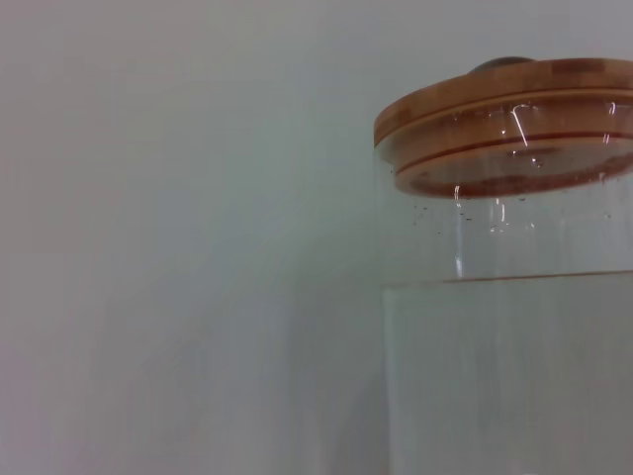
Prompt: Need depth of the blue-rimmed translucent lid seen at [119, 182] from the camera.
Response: I'd need a view that shows the blue-rimmed translucent lid, and this one doesn't.

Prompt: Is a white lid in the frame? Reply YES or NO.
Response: NO

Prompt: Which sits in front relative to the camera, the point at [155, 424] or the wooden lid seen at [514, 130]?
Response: The wooden lid seen at [514, 130]

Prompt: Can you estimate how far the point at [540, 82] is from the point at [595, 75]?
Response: 1 in

